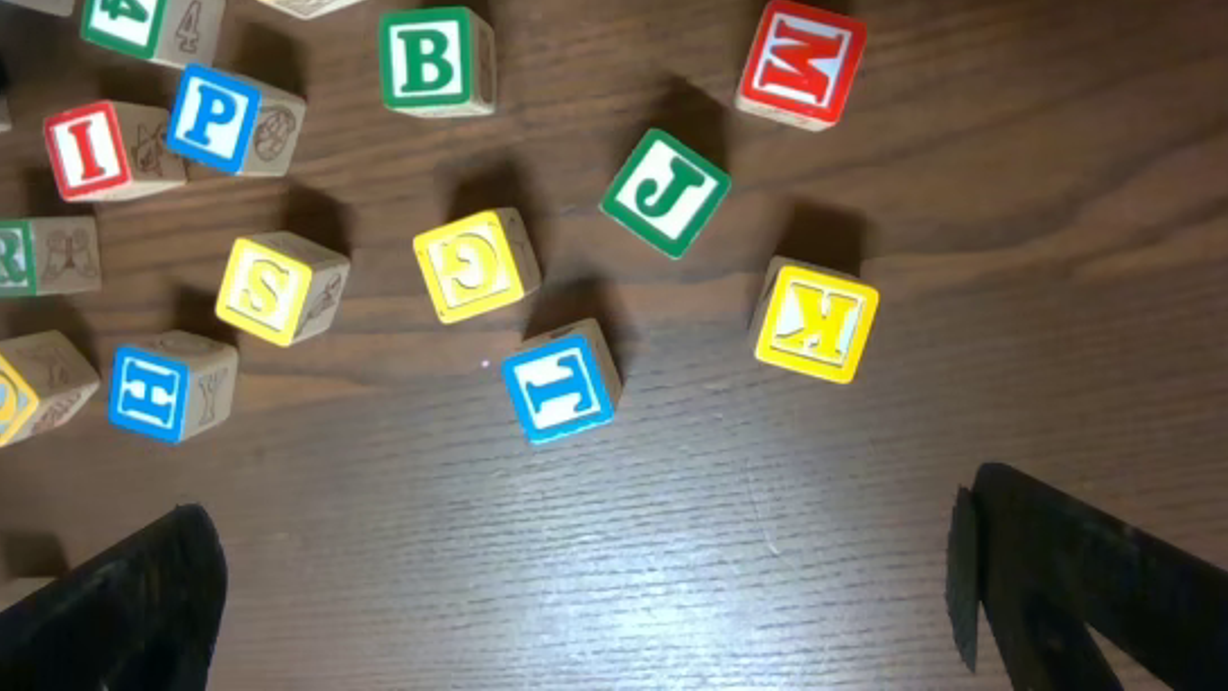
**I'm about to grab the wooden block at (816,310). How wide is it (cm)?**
3.3 centimetres.

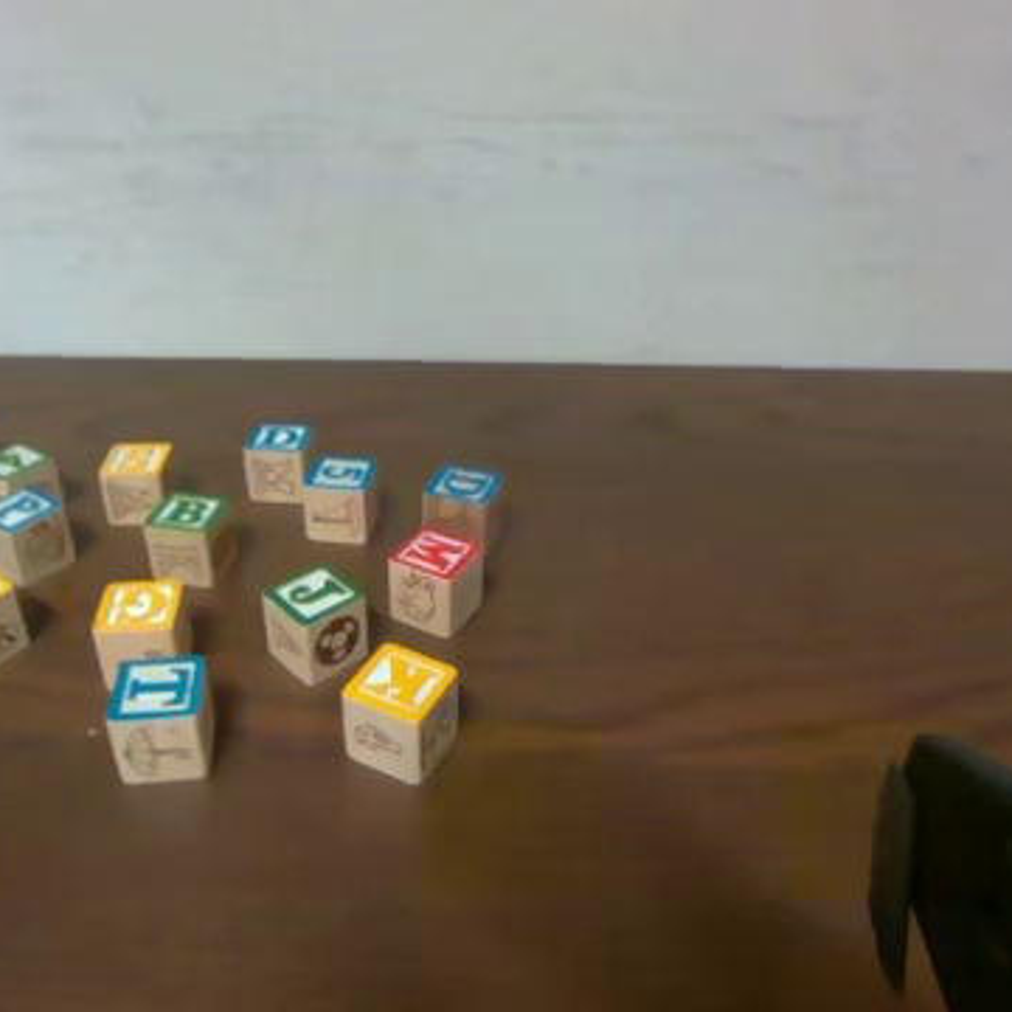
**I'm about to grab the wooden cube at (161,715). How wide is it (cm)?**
3.3 centimetres.

